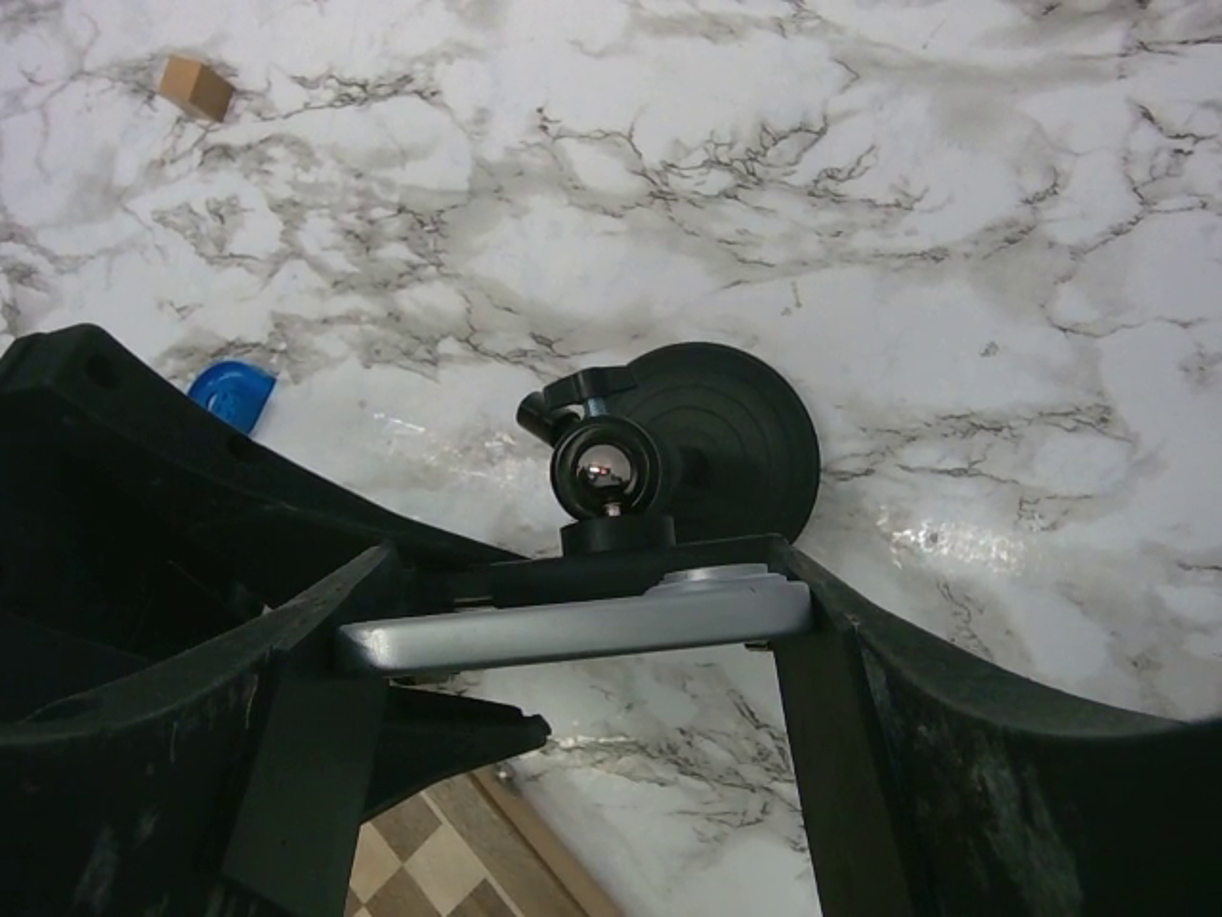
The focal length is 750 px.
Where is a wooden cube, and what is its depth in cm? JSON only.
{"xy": [193, 85], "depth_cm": 42.8}
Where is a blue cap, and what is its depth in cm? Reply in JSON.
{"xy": [235, 390], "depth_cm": 41.7}
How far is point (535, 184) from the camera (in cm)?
39.0
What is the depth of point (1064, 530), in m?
0.310
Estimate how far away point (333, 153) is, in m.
0.428
